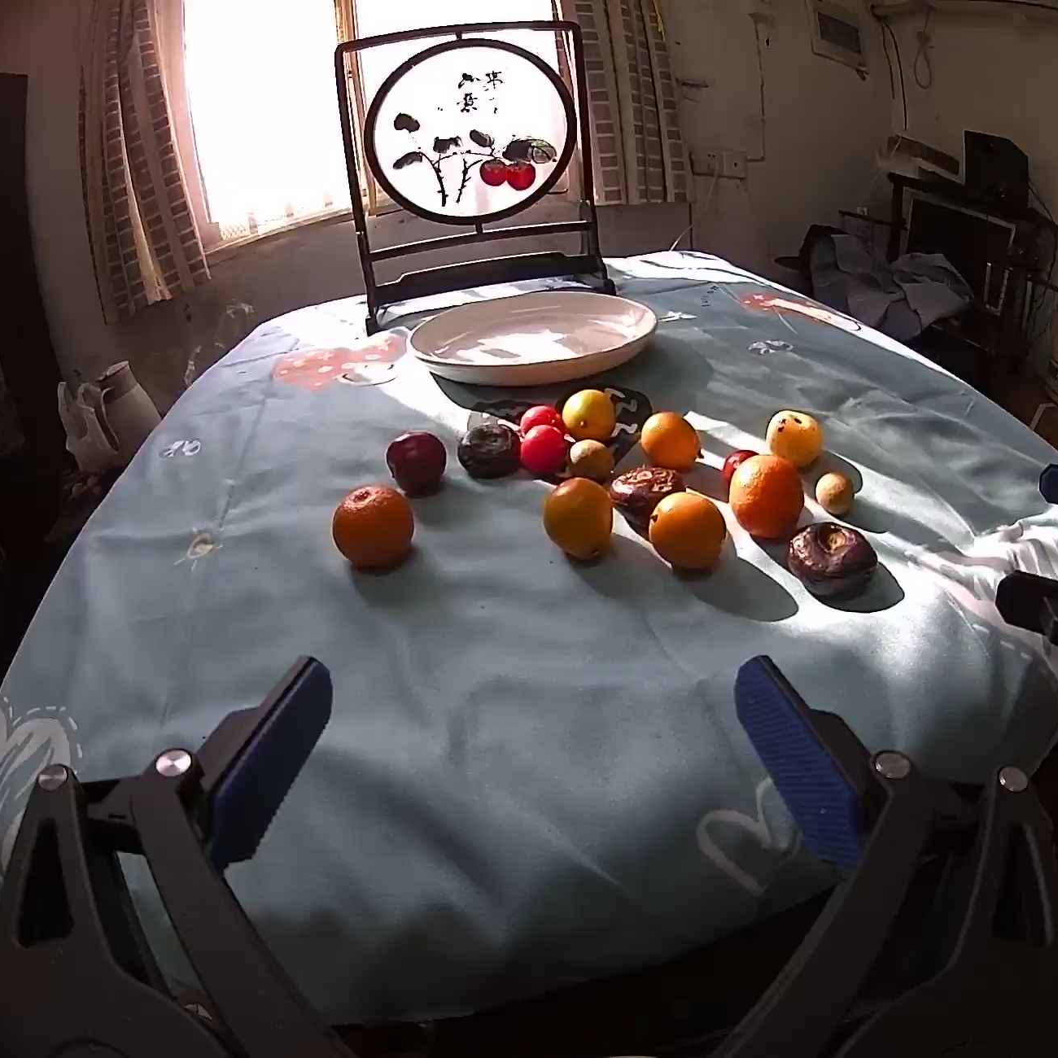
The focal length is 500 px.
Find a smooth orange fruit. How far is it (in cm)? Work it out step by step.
Location: (687, 526)
Endpoints: (649, 519), (723, 541)
Apparent span = √((723 - 649)² + (541 - 519)²) = 77 px
True span ≈ 3.8 cm
Depth = focal length · true span / apparent span = 500 · 3.8 / 77 = 24.7 cm
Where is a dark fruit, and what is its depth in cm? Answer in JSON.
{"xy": [832, 556], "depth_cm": 21.3}
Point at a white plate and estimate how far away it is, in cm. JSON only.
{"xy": [547, 336], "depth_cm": 52.9}
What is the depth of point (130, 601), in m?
0.250
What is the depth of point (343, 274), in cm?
115.4
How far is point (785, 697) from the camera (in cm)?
8.6
